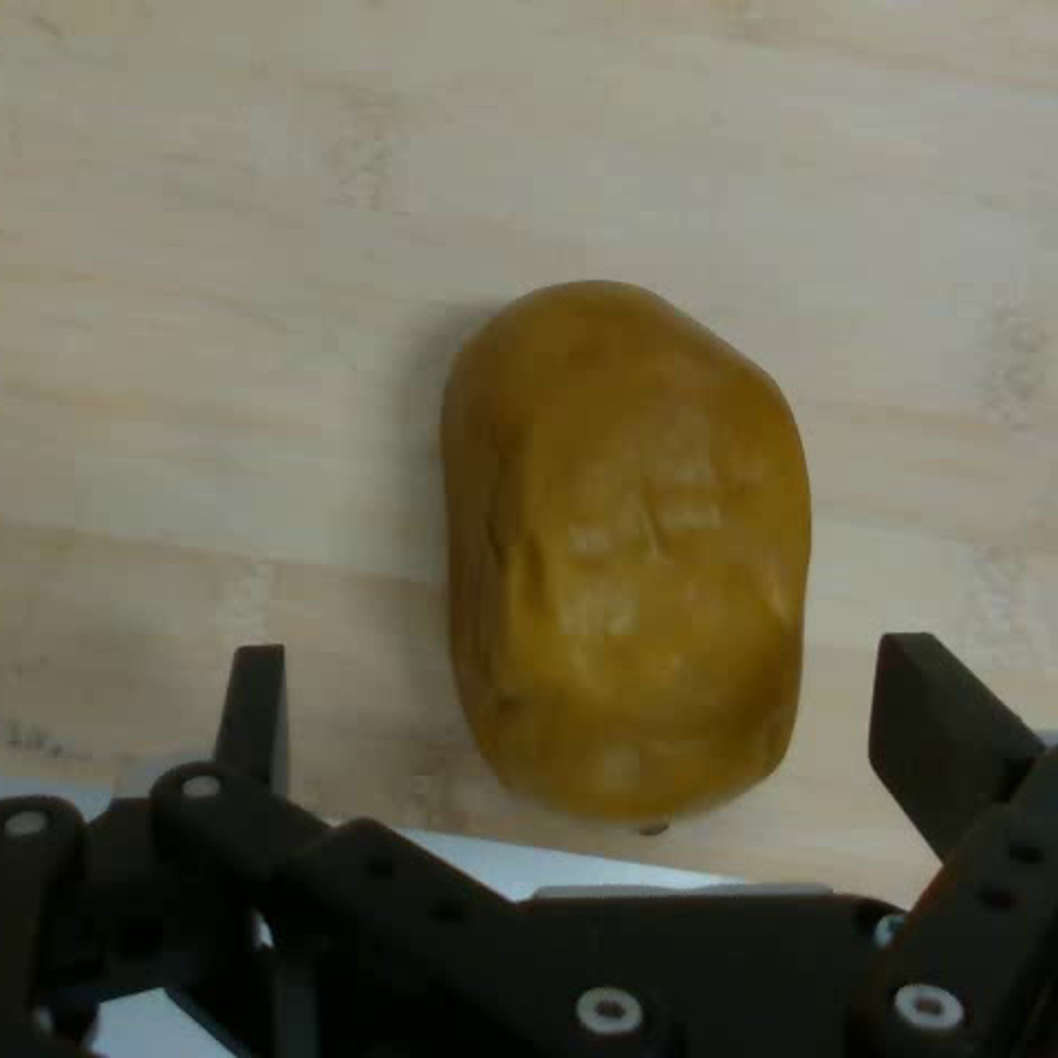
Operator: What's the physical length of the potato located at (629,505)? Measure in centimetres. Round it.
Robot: 8 cm
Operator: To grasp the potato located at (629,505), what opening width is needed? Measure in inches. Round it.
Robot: 2 in
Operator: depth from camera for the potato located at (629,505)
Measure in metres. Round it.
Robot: 0.19 m
